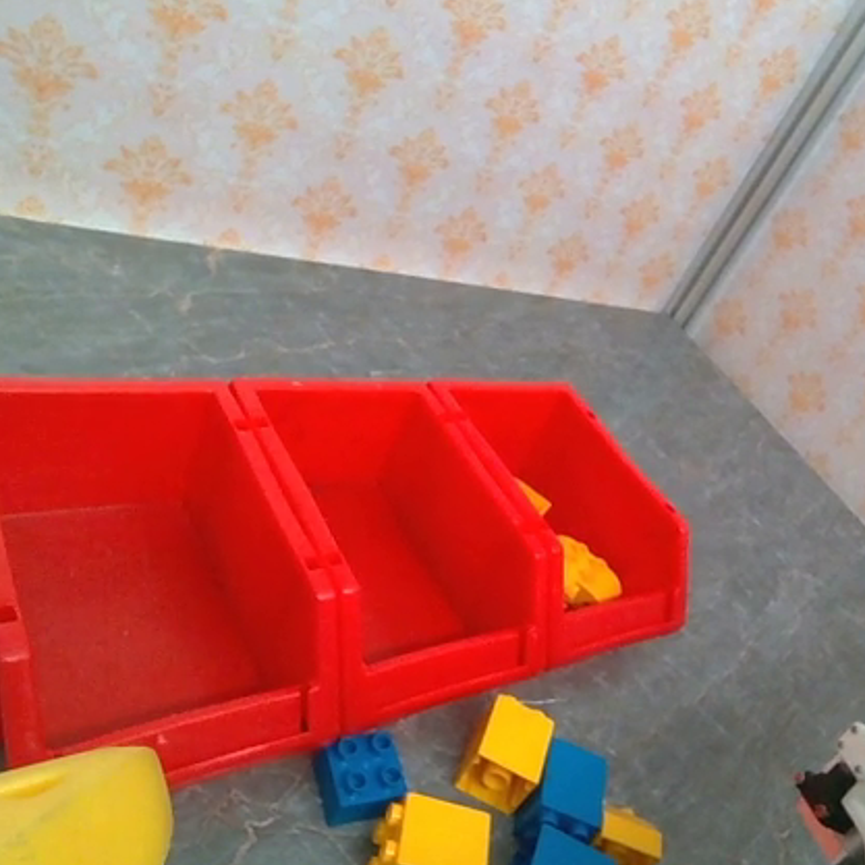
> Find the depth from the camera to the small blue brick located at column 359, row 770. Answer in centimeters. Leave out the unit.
35.3
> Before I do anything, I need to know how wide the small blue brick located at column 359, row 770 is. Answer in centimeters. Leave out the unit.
3.6
